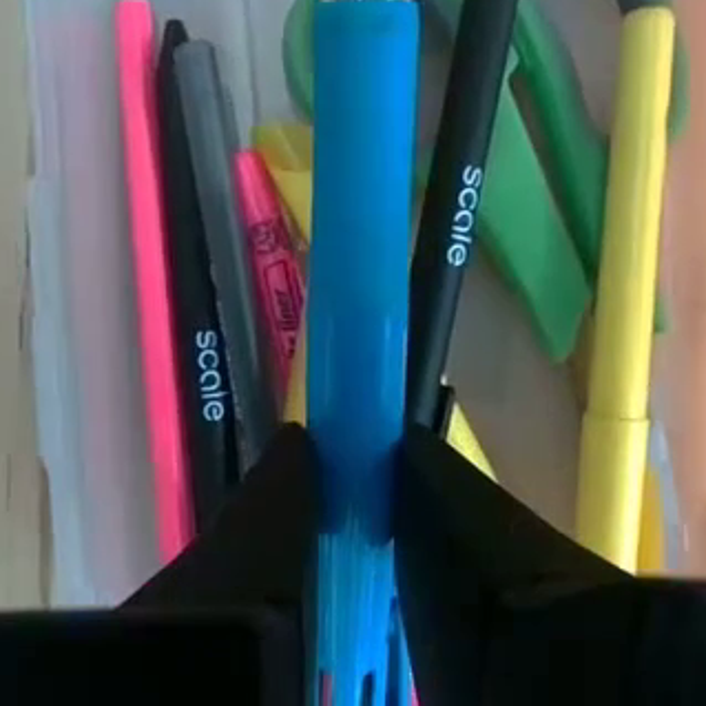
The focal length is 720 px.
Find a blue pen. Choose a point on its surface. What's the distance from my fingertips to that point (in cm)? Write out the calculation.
Where the fingertips would meet: pixel (350, 453), depth ≈ 10.9 cm
Blue pen: pixel (366, 18), depth ≈ 8.5 cm
Ahead = object depth − fingertip depth = 8.5 − 10.9 = -2.4 cm
Right of the fingertips ≈ 0.0 cm
Down from the fingertips ≈ -5.6 cm
Distance = √(ahead² + right² + down²) = √((-2.4)² + 0.0² + (-5.6)²) = 6.1 cm
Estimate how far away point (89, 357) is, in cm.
15.6
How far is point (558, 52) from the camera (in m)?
0.137
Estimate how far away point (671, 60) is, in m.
0.139
